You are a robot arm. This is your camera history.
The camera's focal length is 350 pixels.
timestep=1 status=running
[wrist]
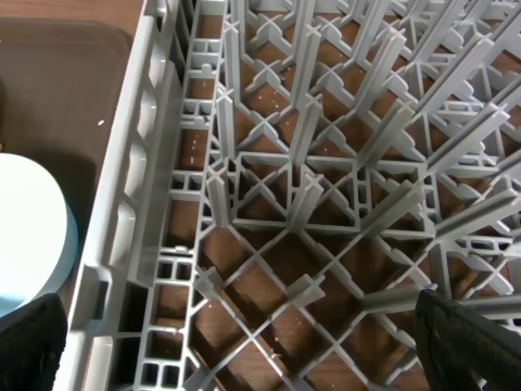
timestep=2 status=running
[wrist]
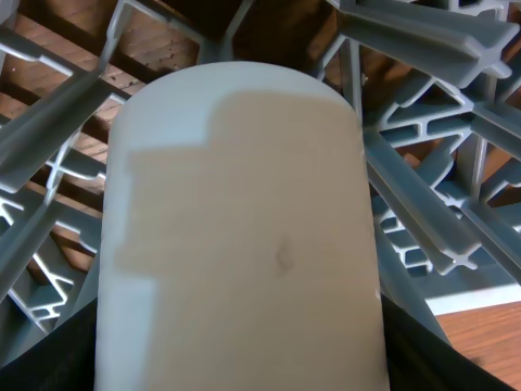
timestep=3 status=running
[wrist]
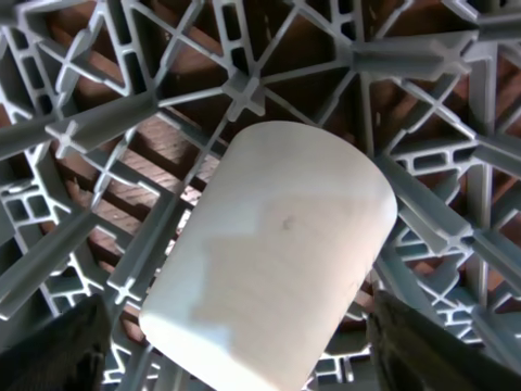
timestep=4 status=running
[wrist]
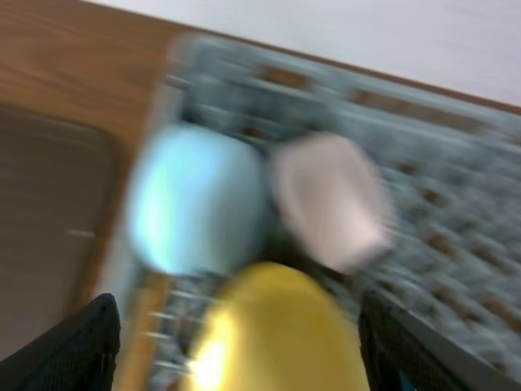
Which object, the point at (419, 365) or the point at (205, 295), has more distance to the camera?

point at (205, 295)

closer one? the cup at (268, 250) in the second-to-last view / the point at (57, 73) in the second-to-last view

cup at (268, 250) in the second-to-last view

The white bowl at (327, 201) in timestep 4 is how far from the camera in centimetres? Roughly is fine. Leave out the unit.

28

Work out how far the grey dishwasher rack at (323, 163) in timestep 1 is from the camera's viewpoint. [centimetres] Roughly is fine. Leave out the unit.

28

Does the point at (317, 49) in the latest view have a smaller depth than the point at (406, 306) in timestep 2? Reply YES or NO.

NO

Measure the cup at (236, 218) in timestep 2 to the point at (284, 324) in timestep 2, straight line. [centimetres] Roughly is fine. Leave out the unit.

2

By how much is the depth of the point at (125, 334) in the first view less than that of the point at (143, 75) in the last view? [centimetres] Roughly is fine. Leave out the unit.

20

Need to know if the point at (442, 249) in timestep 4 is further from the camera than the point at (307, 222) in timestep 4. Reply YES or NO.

YES

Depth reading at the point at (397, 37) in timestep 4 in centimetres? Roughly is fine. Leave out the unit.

45

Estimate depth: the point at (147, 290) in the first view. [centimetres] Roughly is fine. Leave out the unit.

24

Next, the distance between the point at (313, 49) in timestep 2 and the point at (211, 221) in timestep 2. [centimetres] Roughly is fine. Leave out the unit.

11

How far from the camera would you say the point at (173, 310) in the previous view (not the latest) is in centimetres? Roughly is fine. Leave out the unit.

10

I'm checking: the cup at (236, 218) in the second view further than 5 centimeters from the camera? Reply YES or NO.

YES

